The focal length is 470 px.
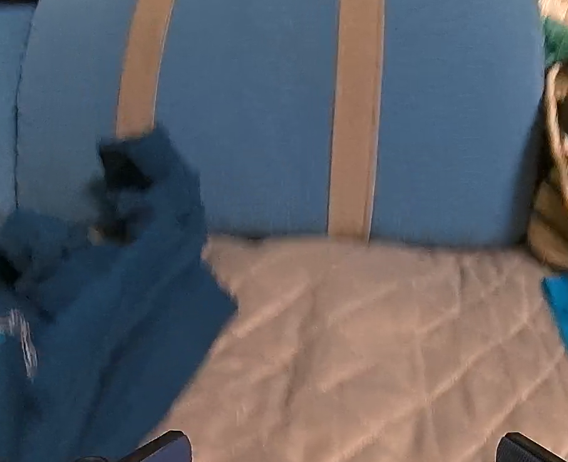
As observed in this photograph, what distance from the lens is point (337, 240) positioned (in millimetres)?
423

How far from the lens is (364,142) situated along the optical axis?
41.4cm

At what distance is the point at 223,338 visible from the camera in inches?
12.28

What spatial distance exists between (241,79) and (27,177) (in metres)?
0.27

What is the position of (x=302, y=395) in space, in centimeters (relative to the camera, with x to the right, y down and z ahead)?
(0.9, 9.2, 25.3)

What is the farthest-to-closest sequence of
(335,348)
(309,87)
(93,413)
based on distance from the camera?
(309,87)
(335,348)
(93,413)

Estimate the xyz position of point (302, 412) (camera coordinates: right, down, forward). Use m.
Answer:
(0.009, 0.098, 0.241)

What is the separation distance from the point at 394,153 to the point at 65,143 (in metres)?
0.34

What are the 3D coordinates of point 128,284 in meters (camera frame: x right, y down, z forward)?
(-0.097, 0.030, 0.281)

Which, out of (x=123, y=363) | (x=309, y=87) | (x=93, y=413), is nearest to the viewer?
(x=93, y=413)

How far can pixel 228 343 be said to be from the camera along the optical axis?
30.7 centimetres

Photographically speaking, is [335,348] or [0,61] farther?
[0,61]

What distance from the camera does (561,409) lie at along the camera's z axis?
233 mm

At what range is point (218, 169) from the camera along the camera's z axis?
17.24 inches

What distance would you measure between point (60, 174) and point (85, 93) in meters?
0.09

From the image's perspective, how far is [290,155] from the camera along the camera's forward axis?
42.6cm

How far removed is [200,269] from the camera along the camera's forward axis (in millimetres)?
339

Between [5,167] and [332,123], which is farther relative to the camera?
[5,167]

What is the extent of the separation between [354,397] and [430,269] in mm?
170

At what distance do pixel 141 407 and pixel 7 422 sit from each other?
7.5cm

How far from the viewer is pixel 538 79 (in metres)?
0.39

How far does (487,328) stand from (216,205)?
26.6 centimetres

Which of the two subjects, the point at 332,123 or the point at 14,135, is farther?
the point at 14,135
